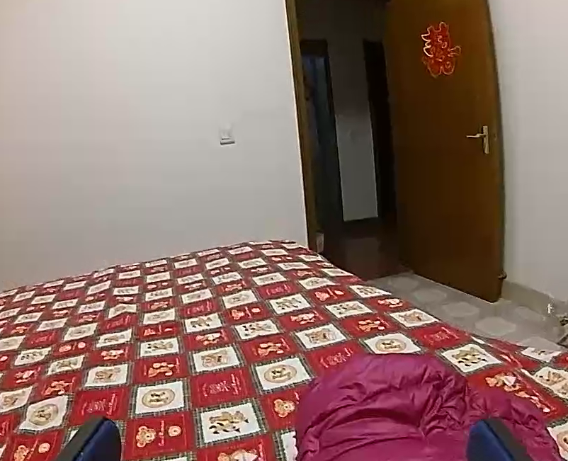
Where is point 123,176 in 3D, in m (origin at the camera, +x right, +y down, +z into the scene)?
(-0.850, -0.305, 2.224)

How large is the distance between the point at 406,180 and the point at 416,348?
99.35 inches

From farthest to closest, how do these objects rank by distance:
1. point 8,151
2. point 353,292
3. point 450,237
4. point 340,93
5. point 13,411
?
point 340,93
point 450,237
point 8,151
point 353,292
point 13,411

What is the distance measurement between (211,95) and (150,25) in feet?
1.810

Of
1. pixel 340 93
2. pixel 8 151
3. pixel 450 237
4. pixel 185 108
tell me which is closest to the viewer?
pixel 8 151

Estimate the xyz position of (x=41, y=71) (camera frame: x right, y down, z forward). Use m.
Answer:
(-1.274, -0.894, 1.973)

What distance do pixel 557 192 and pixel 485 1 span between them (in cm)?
115.2

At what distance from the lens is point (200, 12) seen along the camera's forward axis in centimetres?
227.0

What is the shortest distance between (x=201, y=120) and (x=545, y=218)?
195.1 centimetres

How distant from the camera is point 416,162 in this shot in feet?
9.583

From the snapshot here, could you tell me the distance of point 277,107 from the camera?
2520 mm

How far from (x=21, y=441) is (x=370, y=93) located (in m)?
4.374

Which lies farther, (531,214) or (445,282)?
(445,282)

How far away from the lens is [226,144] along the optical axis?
2.432m

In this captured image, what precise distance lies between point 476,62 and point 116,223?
2181mm

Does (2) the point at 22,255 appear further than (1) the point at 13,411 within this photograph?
Yes

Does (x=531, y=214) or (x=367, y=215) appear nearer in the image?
(x=531, y=214)

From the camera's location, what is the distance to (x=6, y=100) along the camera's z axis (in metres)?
1.913

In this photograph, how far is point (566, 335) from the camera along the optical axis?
1.694 meters

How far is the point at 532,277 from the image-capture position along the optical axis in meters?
2.213

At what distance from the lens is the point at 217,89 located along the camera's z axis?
93.40 inches

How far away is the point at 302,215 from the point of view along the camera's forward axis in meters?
2.653

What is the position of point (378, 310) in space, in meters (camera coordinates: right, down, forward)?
(0.192, 0.160, 0.862)
